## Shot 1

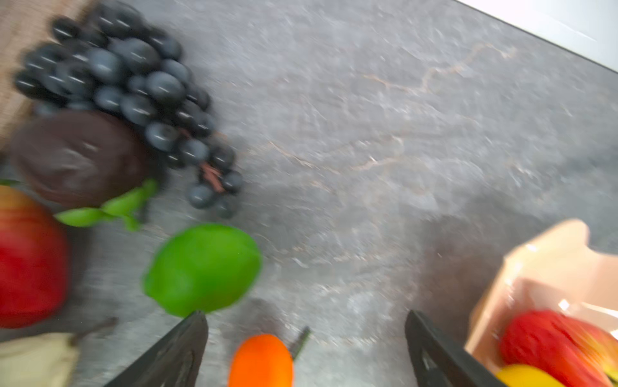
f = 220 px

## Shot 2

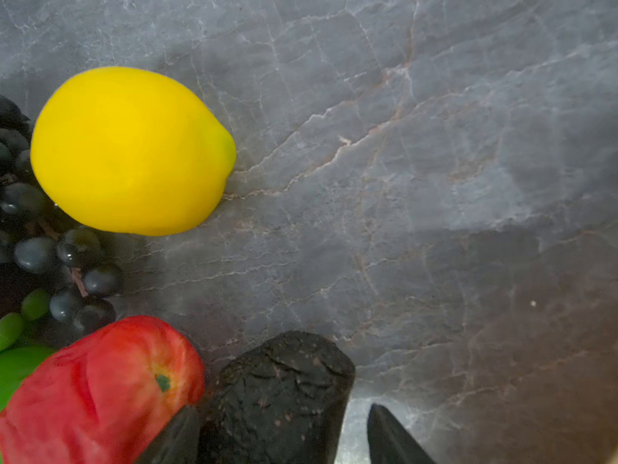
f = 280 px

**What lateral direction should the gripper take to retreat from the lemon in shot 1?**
Left

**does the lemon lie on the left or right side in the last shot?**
Left

